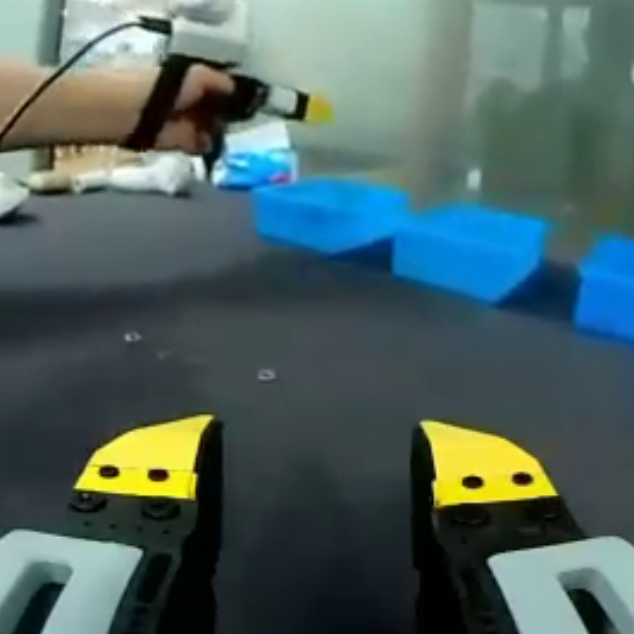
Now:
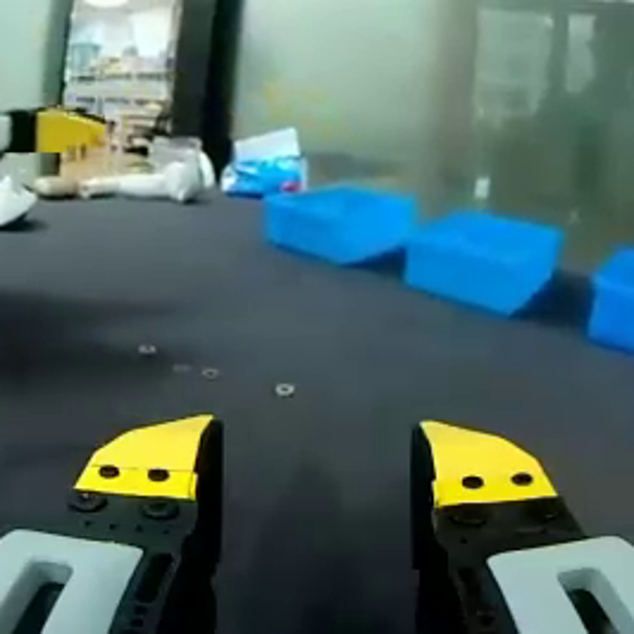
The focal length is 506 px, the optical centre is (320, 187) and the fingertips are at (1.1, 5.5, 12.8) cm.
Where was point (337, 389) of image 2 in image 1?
[322, 378]
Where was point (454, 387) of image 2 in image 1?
[444, 378]
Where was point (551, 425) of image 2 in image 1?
[542, 418]
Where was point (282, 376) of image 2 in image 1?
[268, 365]
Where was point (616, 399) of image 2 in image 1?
[602, 387]
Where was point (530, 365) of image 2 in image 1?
[518, 356]
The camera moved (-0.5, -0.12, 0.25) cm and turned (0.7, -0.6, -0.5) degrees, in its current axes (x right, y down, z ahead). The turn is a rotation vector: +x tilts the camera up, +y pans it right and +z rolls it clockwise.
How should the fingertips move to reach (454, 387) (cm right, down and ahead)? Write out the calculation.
Match in image 1: (444, 378)
Lens distortion: too large to triangulate
Depth ≈ 27.8 cm
Right of the camera ≈ 8.0 cm
Down from the camera ≈ 12.0 cm
From the fingertips = (right, down, depth) - fingertips = (8.0, 12.0, 27.8) - (1.1, 5.5, 12.8) = (6.9, 6.5, 15.0) cm
If I closed now, would that point be between the fingertips? no
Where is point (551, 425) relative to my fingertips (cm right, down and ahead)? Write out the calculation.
Match in image 1: (542, 418)
Lens distortion: too large to triangulate
Depth ≈ 23.2 cm
Right of the camera ≈ 12.6 cm
Down from the camera ≈ 12.9 cm
From the fingertips = (right, down, depth) - fingertips = (12.6, 12.9, 23.2) - (1.1, 5.5, 12.8) = (11.5, 7.4, 10.4) cm
If I closed now, would that point be between the fingertips? no
